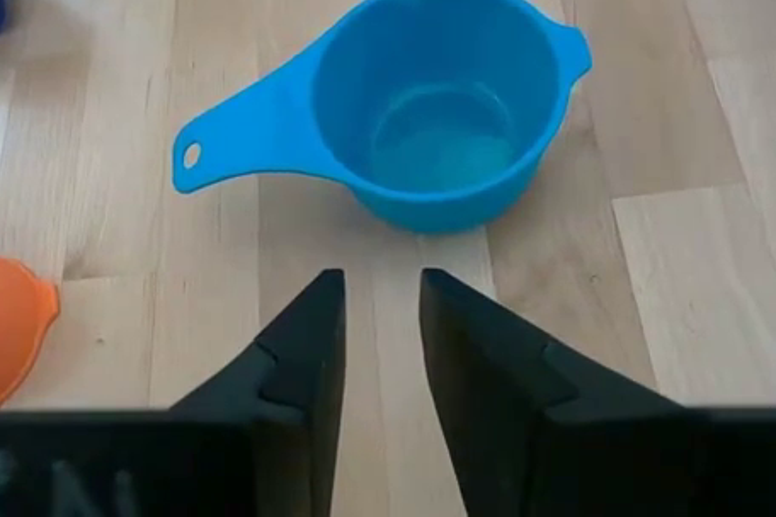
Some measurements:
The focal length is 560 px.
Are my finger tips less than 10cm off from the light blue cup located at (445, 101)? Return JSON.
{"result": false}
